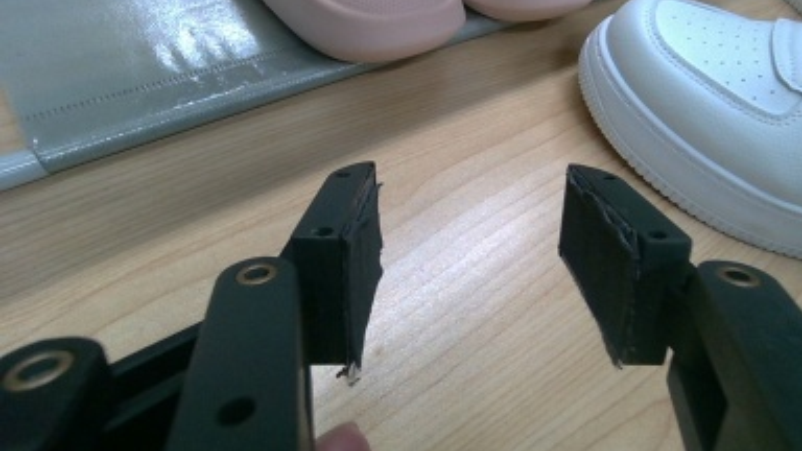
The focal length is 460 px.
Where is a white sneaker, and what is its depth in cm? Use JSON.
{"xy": [736, 103], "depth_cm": 19.8}
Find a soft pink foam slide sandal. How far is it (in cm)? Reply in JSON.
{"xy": [372, 7], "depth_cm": 20.6}
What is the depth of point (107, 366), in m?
0.060
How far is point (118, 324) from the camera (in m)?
0.146
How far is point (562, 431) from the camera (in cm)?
15.8
